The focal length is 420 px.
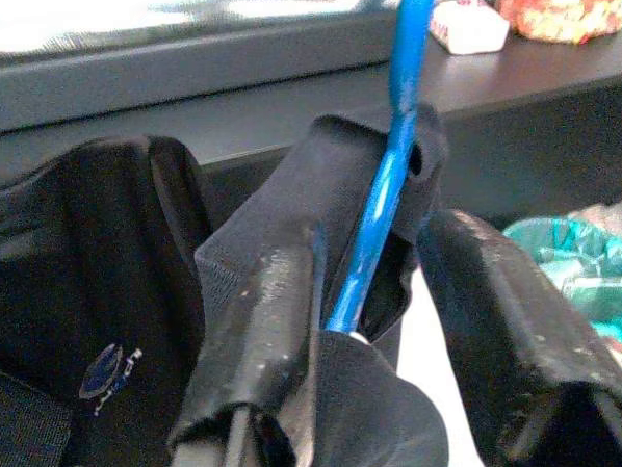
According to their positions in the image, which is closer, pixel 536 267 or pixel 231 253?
pixel 536 267

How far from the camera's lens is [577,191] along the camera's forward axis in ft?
2.889

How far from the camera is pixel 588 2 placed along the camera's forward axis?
76.0cm

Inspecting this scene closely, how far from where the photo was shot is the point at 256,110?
593 millimetres

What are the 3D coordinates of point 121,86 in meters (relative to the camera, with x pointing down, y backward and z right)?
(-0.199, -0.562, -0.258)

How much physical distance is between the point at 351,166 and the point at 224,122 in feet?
1.550

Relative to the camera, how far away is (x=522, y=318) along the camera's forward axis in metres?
0.061

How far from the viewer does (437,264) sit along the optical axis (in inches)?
3.53

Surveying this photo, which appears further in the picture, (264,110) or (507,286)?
(264,110)

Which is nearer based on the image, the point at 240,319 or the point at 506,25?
the point at 240,319

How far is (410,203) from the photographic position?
0.138 meters

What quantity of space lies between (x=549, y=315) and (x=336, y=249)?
73mm

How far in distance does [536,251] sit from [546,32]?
1.410 ft

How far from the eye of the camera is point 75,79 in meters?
0.536

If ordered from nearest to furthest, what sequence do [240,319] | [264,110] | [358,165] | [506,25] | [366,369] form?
[240,319] → [366,369] → [358,165] → [264,110] → [506,25]

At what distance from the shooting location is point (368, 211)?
130mm

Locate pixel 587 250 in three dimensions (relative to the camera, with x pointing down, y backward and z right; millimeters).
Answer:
(33, -824, 549)

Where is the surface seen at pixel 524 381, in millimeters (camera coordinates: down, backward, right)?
(20, -58, 30)

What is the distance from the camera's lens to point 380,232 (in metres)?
0.129

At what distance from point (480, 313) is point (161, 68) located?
1.965 ft

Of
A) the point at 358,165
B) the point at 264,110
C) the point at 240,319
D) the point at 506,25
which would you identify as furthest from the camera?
the point at 506,25

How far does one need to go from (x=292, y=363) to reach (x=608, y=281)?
2.554ft

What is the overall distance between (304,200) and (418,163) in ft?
0.129
